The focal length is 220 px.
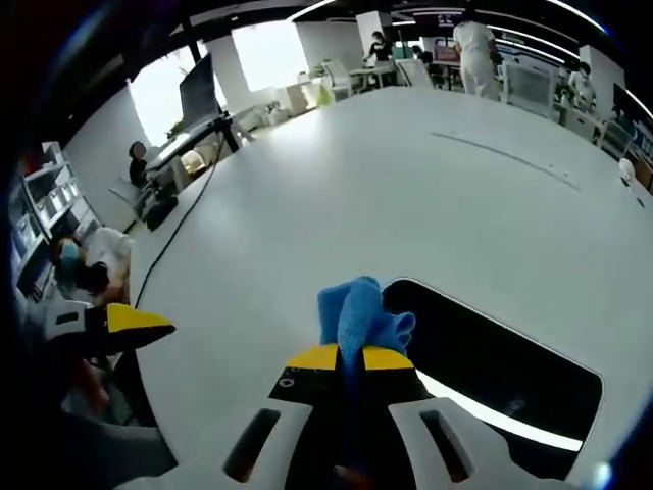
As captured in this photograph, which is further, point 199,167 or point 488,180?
point 199,167

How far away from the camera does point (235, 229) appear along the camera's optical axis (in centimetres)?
24.9

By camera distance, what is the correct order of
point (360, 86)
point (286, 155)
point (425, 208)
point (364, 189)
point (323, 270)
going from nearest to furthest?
point (323, 270)
point (425, 208)
point (364, 189)
point (286, 155)
point (360, 86)

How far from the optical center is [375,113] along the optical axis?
0.458 metres

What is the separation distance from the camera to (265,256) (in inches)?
8.08

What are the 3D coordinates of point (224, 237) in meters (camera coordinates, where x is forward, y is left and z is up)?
(0.244, 0.146, 0.016)

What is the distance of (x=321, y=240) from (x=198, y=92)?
761mm

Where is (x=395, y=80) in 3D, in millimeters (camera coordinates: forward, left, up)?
(3108, -1058, 3290)

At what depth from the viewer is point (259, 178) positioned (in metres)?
0.332

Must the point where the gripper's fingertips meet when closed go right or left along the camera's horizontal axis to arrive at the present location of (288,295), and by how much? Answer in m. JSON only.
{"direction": "left", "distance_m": 0.054}

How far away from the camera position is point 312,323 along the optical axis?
0.150 m

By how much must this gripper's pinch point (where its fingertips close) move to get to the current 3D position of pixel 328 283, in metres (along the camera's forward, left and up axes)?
(0.043, 0.021, 0.029)

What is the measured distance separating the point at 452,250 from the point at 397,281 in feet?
0.192

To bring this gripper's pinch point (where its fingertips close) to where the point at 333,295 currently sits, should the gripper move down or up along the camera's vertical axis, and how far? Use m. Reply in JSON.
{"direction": "up", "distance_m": 0.030}

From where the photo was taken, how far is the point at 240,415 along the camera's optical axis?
0.356 ft

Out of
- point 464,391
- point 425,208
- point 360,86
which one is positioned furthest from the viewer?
point 360,86

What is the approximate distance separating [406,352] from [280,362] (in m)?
0.087

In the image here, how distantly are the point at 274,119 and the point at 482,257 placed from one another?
464.7 centimetres

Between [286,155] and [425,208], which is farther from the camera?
[286,155]

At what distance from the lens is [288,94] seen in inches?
133.00

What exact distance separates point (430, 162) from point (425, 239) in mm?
143

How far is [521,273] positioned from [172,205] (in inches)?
23.48

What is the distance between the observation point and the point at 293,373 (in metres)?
0.078

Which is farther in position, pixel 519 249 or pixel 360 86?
pixel 360 86

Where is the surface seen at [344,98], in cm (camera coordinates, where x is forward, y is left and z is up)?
(287.4, -6.0, 246.5)

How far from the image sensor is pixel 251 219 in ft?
0.833

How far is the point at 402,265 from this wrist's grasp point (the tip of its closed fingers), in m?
0.069
